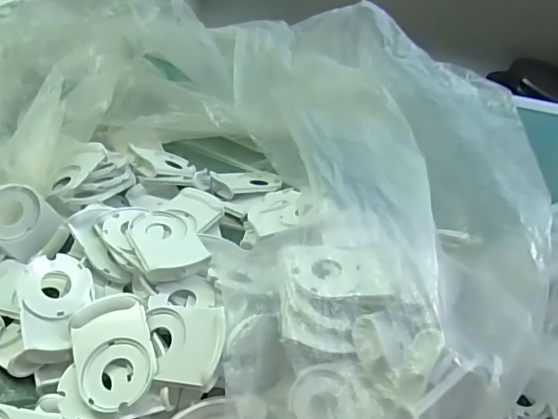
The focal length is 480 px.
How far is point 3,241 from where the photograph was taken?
0.416 meters

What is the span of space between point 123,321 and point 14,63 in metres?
0.389

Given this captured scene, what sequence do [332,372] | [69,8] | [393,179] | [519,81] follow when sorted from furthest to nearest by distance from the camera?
[519,81] → [69,8] → [393,179] → [332,372]

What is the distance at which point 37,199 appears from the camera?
1.423 feet

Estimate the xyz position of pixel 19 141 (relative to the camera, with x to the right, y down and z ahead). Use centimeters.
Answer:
(-25.8, -6.7, 45.6)

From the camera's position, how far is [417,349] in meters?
0.319

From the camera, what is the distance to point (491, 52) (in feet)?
7.066

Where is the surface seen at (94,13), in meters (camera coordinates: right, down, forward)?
(-0.209, -0.222, 0.526)

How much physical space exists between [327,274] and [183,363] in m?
0.128

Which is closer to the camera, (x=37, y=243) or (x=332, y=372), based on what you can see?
(x=332, y=372)

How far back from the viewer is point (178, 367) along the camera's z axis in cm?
33.3

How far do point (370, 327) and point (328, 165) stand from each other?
14.8 centimetres

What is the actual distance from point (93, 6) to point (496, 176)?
0.461 m

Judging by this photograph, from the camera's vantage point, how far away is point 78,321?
0.356 meters

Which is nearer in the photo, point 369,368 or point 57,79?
point 369,368

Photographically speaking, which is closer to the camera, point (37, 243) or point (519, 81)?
point (37, 243)

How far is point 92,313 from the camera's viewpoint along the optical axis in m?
0.358

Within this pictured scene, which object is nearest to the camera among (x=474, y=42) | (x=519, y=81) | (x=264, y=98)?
(x=264, y=98)

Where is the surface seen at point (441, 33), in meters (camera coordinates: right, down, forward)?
(0.741, -0.805, 2.228)

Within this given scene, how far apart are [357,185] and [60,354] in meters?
0.273

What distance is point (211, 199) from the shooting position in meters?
0.508

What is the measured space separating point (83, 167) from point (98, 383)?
0.244 metres

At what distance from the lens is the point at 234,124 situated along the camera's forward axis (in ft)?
1.865
